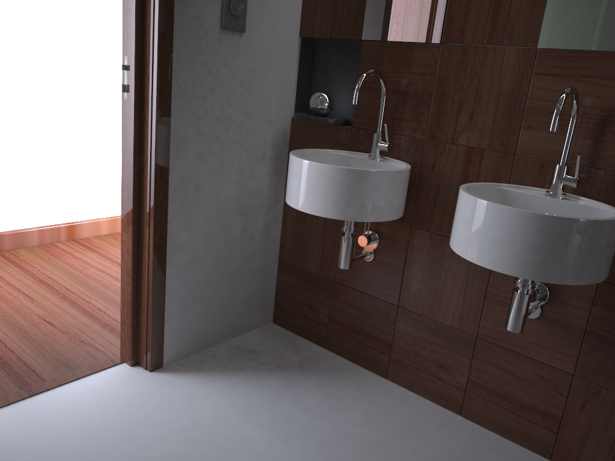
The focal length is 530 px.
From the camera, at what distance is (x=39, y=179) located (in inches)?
121

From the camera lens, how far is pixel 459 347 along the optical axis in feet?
6.20

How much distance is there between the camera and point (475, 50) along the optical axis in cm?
170

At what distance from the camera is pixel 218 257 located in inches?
83.4

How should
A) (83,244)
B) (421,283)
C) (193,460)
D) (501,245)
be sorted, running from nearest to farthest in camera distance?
(501,245) < (193,460) < (421,283) < (83,244)

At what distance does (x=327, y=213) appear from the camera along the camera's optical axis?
5.49ft

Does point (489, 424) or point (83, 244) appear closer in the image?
point (489, 424)

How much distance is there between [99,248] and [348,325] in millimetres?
1761

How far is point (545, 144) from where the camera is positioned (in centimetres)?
161

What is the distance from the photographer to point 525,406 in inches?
69.5

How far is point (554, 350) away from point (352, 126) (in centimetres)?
107

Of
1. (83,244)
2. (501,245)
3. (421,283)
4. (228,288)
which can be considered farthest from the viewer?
(83,244)

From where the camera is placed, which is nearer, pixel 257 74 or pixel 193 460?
pixel 193 460

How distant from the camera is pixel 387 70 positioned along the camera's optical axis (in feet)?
6.28

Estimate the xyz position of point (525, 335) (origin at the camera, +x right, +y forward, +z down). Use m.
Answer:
(0.71, 1.73, 0.34)

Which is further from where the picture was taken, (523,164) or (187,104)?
(187,104)

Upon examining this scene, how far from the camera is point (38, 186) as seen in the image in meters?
3.08

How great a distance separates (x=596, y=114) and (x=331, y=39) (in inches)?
41.7

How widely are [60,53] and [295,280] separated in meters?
1.91

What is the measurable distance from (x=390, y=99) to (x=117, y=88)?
2062mm

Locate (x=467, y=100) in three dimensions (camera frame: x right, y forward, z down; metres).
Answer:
(0.52, 1.74, -0.42)

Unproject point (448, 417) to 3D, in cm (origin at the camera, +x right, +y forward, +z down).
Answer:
(51, 192, 67)

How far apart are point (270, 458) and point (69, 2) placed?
2.66 m
